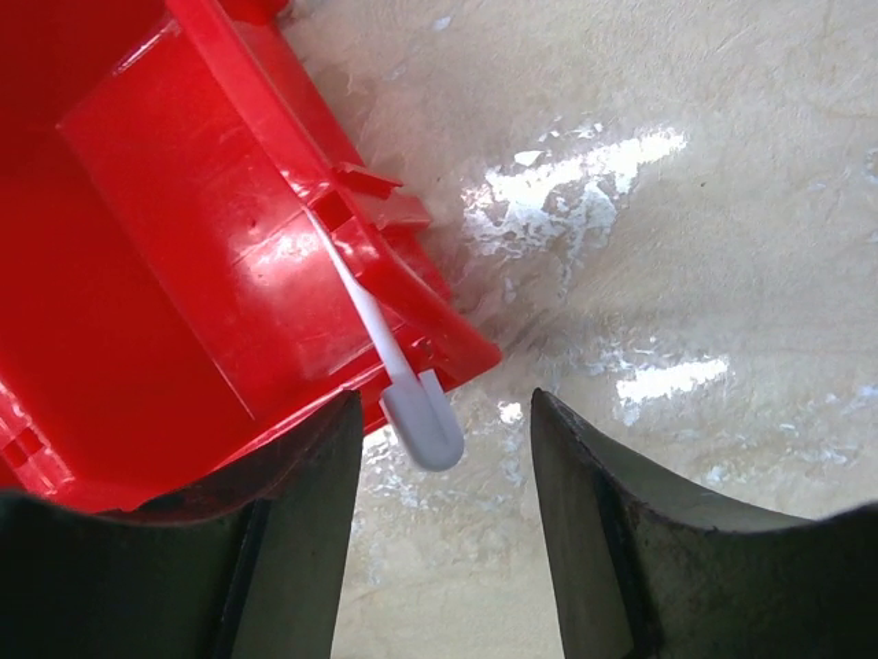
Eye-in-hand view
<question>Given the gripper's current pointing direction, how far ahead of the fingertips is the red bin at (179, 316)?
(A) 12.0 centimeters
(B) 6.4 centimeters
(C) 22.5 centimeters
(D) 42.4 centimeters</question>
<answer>B</answer>
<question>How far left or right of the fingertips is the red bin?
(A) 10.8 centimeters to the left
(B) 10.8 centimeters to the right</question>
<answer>A</answer>
